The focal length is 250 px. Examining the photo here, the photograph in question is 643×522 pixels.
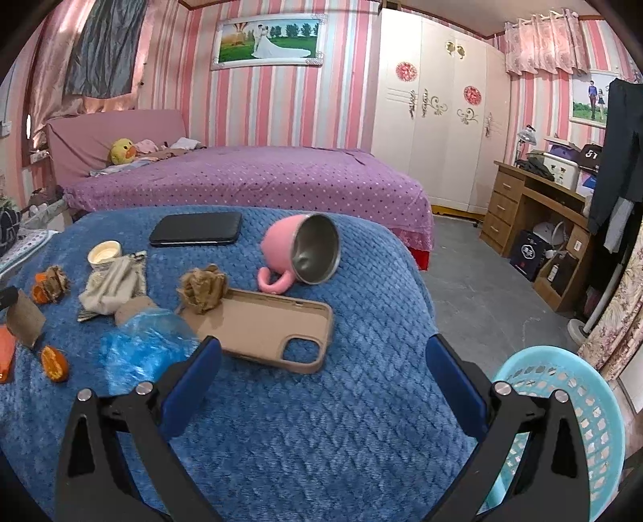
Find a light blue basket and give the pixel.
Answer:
(605, 428)

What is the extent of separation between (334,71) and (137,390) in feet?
10.084

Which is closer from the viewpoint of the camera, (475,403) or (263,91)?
(475,403)

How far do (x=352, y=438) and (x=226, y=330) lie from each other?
14.0 cm

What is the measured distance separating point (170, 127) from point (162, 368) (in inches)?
120.22

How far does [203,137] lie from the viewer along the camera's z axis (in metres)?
2.517

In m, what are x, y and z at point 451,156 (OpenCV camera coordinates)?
(1.302, -1.083, 2.090)

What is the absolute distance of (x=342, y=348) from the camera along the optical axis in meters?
0.202

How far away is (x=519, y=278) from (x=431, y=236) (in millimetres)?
1034

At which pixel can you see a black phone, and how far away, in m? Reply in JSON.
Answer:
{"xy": [197, 229], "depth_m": 0.348}

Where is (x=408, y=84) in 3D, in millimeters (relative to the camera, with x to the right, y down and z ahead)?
(806, -1670, 1767)

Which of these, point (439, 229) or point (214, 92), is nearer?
point (439, 229)

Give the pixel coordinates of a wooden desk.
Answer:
(534, 209)

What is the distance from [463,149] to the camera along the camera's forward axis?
2.045 meters

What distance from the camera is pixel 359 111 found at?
2.429m

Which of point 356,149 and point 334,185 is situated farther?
point 356,149

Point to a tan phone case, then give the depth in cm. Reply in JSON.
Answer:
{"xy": [273, 329], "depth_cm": 21.0}

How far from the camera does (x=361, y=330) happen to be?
8.55 inches

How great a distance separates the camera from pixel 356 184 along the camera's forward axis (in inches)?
36.92

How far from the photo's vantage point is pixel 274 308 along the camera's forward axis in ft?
0.758

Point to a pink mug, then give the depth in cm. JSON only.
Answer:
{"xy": [305, 253], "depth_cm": 31.8}

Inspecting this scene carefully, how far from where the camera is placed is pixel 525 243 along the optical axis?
1406 millimetres
